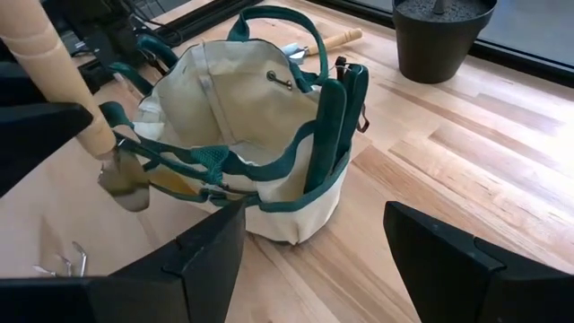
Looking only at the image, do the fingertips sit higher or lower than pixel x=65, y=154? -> lower
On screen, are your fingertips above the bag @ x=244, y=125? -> no
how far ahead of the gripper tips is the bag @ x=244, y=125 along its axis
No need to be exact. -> 238 millimetres
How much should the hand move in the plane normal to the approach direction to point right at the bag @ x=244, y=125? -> left by 67 millimetres; down by 24 millimetres
